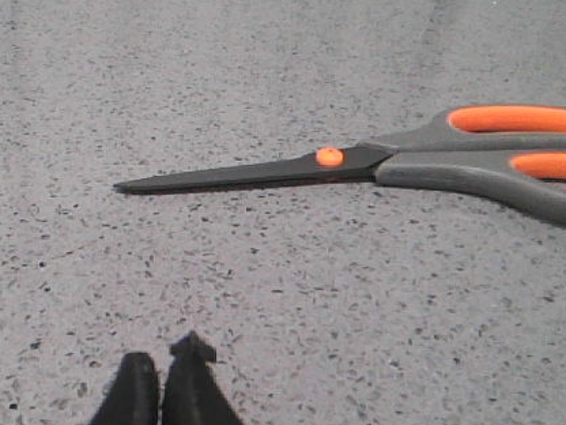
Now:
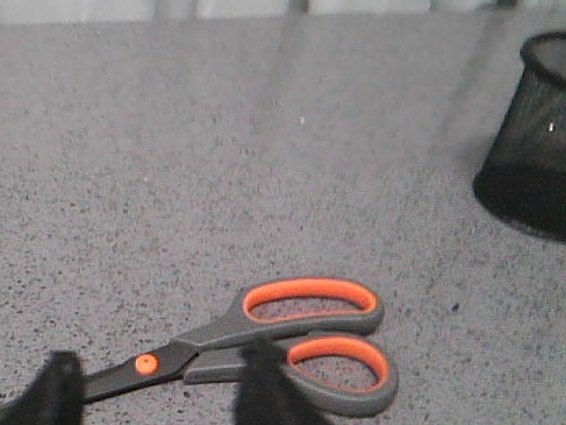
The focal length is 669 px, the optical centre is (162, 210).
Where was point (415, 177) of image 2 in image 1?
out of view
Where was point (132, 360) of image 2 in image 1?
[311, 154]
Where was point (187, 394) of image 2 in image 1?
[378, 194]
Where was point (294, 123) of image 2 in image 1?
[485, 4]
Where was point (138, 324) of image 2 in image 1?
[314, 136]
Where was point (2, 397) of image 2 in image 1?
[161, 172]
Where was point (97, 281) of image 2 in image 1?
[265, 100]
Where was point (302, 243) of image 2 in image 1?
[508, 90]
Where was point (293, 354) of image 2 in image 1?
[514, 164]
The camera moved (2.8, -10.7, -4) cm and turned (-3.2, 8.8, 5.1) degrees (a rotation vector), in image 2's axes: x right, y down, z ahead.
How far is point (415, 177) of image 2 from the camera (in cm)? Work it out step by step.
Match in image 1: out of view, so can't triangulate
Depth ≈ 43.7 cm
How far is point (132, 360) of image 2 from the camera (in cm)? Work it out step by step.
Match in image 1: (311, 154)
Lens distortion: small
With the camera's turn undone = (311, 154) rotated by (3.2, -8.8, -5.1) degrees = (200, 109)
Parallax in y = 109 - 360 = -251 px
Pixels from centre = 109 - 210 = -101 px
Depth = (focal length · move down - pixels from centre · move ahead) / parallax = (669 · (-10.7) - (-101) · (-4)) / (-251) = (-7158.3 - 404) / (-251) = -7562.3 / (-251) = 30.1 cm
